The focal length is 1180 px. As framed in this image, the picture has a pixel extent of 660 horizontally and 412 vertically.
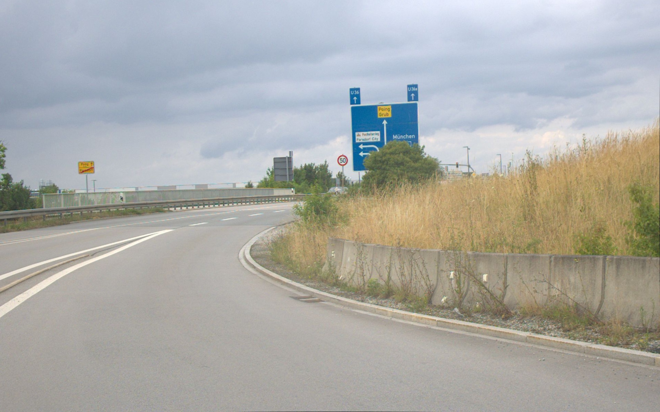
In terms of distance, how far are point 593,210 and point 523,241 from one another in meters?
2.78

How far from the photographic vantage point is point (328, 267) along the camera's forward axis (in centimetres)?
2295

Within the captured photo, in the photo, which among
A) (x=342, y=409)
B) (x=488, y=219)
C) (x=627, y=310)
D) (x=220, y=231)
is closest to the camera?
(x=342, y=409)

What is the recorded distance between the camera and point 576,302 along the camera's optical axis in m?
12.9

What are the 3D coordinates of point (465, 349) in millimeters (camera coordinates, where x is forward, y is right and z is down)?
(11751, 1374, 1463)

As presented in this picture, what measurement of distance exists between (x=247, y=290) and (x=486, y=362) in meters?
10.9

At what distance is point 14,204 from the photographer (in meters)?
61.5

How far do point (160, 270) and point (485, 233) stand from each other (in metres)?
10.1

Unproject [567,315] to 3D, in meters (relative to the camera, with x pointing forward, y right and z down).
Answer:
(12.85, 2.61, 1.23)

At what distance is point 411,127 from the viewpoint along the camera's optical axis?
61495 millimetres

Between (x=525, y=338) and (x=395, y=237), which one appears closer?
(x=525, y=338)

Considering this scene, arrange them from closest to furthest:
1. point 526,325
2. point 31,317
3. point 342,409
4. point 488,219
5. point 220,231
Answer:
point 342,409 < point 526,325 < point 31,317 < point 488,219 < point 220,231

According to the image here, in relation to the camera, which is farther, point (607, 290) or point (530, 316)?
point (530, 316)

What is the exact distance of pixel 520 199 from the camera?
21648mm

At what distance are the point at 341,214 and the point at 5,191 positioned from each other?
33797 millimetres

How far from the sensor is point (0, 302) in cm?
1936

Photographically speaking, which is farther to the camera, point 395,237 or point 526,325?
point 395,237

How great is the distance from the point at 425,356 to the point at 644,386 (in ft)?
8.45

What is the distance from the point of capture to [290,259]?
26658mm

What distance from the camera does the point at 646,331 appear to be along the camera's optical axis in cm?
1170

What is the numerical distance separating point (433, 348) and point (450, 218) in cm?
963

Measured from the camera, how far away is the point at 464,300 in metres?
14.8

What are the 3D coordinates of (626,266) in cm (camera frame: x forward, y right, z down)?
(1244, 316, 68)
